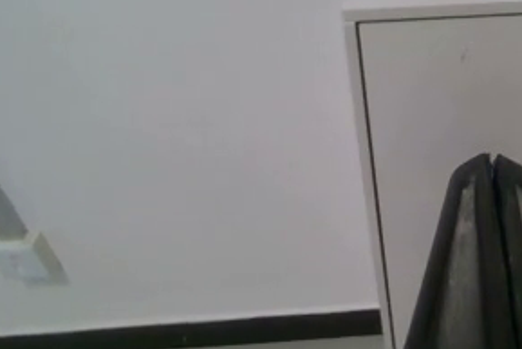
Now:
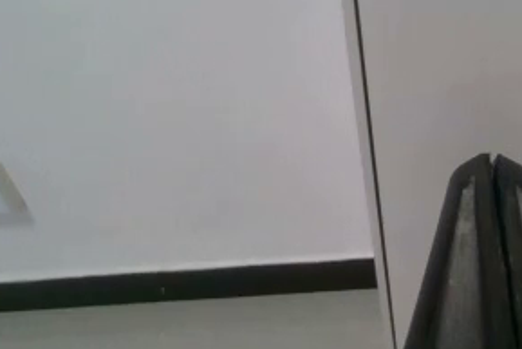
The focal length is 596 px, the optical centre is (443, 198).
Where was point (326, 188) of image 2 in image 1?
[335, 250]
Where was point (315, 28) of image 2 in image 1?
[327, 118]
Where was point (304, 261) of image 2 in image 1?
[314, 312]
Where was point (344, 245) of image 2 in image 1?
[351, 297]
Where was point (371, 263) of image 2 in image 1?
[376, 312]
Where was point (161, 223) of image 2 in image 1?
[184, 281]
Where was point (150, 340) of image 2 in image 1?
out of view
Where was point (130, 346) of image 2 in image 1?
out of view
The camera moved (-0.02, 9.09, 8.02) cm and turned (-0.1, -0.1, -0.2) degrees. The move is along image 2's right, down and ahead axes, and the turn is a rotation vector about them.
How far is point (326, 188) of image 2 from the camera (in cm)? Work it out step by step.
Match in image 1: (335, 250)
Lens distortion: small
Corrected for the turn = (335, 250) rotated by (0.1, 0.1, 0.2) degrees = (336, 249)
Parallax in y = 249 - 188 = 61 px
Pixels from centre = 249 - 198 = 51 px
Depth = (focal length × move down - pixels from centre × move ahead) / parallax = (596 × 9.09 - 51 × 8.02) / 61 = (5417.64 - 409.02) / 61 = 5008.62 / 61 = 82.1 cm
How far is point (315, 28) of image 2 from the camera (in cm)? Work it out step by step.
Match in image 1: (327, 118)
Lens distortion: small
Corrected for the turn = (327, 118) rotated by (0.1, 0.1, 0.2) degrees = (328, 117)
Parallax in y = 117 - 28 = 89 px
Pixels from centre = 117 - 198 = -81 px
Depth = (focal length × move down - pixels from centre × move ahead) / parallax = (596 × 9.09 - (-81) × 8.02) / 89 = (5417.64 - (-649.62)) / 89 = 6067.26 / 89 = 68.2 cm
